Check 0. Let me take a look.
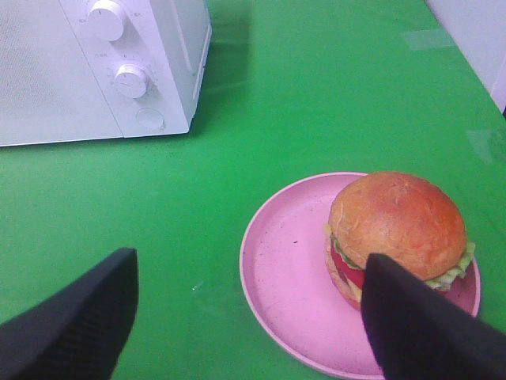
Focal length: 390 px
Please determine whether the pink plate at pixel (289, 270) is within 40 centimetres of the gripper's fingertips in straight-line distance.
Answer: yep
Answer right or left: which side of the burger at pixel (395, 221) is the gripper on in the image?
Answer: left
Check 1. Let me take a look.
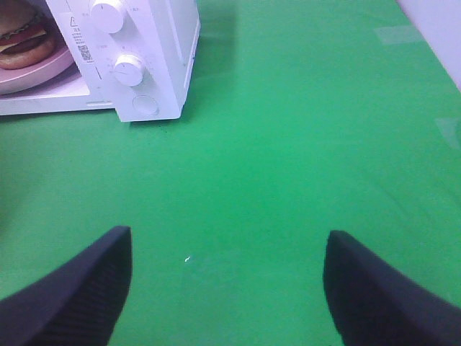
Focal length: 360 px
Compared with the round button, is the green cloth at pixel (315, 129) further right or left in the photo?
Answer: right
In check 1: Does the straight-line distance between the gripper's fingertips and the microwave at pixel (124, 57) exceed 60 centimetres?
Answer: nope
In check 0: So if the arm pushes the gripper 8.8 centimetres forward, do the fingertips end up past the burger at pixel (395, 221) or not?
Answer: nope
